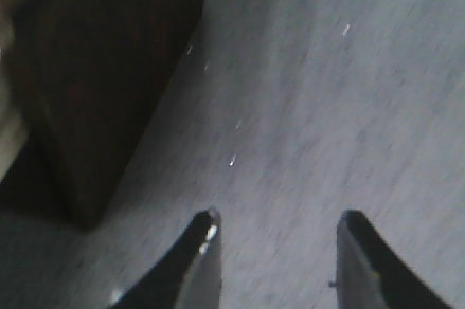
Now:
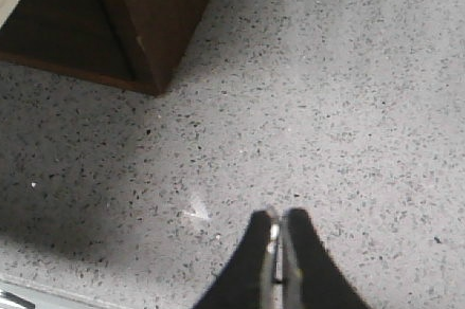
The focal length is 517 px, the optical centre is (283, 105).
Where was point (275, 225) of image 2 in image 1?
on the gripper
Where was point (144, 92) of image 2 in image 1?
[77, 228]
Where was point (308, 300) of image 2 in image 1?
on the gripper
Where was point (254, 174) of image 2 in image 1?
hidden
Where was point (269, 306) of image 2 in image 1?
on the gripper
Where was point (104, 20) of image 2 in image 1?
[54, 183]
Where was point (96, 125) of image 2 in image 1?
[35, 258]
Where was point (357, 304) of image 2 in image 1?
on the gripper
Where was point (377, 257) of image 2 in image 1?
out of view
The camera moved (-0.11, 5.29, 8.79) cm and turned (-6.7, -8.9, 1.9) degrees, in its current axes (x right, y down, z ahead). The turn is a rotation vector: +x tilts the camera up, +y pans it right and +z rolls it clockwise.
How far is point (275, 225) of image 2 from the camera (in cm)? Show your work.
Match in image 1: it moves with the camera, so can't triangulate
Depth by eye ≈ 10.5 cm
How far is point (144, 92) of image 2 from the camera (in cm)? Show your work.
Match in image 1: (77, 228)
Lens distortion: small
With the camera's turn undone = (77, 228) rotated by (6.7, 8.9, -1.9) degrees = (171, 166)
Disparity in y = 166 − 92 = 74 px
Pixels from centre = 166 − 105 = 61 px
Depth = (focal length × move down − pixels from centre × move ahead) ÷ disparity = (517 × 5.29 − 61 × 8.79) ÷ 74 = (2734.93 − 536.19) ÷ 74 = 2198.74 ÷ 74 = 29.7 cm
